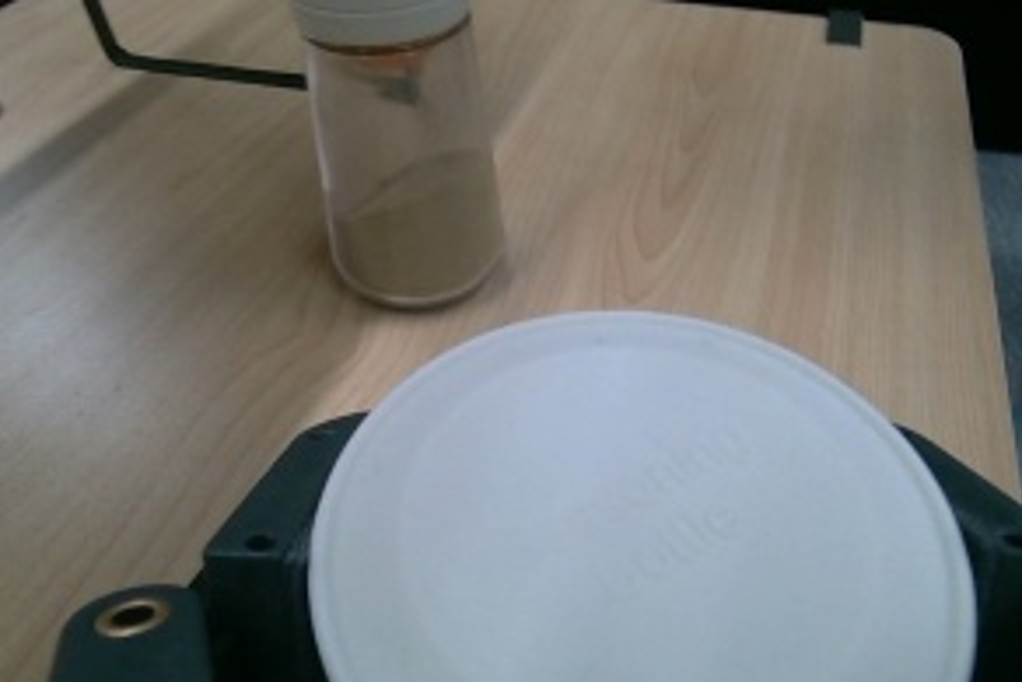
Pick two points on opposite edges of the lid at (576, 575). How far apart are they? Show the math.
True size ≈ 6.2 cm
Opposite edges: (313, 575), (967, 575)
Apparent size = 967 - 313 = 654 px
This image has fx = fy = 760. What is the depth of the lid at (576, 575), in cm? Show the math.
Depth = focal length × true size / apparent size = 760 × 6.2 / 654 = 7.2 cm
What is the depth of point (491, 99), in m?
0.46
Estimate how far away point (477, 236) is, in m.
0.33
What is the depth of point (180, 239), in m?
0.37
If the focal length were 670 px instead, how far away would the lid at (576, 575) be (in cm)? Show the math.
Depth = focal length × true size / apparent size = 670 × 6.2 / 654 = 6.4 cm
